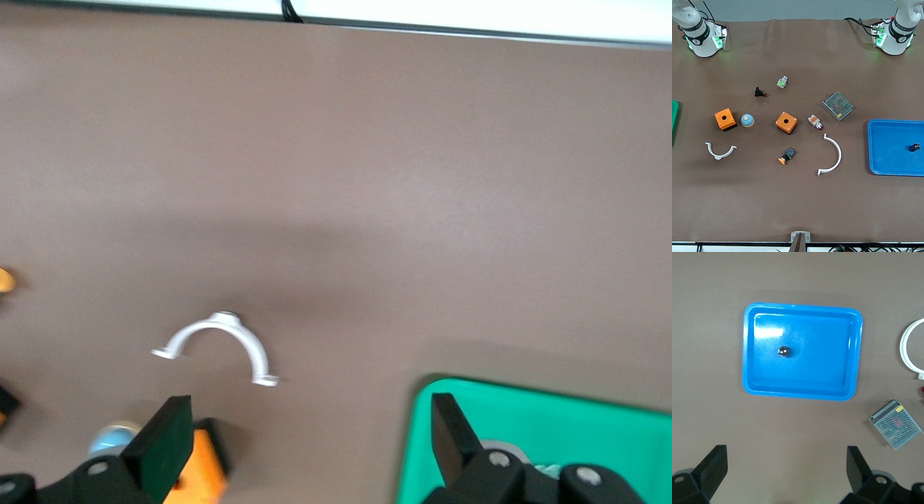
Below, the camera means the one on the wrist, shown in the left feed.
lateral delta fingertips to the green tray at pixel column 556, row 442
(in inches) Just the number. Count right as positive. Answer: +10.8
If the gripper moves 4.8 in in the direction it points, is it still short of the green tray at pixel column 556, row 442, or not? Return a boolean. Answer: True
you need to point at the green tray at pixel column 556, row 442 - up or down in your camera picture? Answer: down
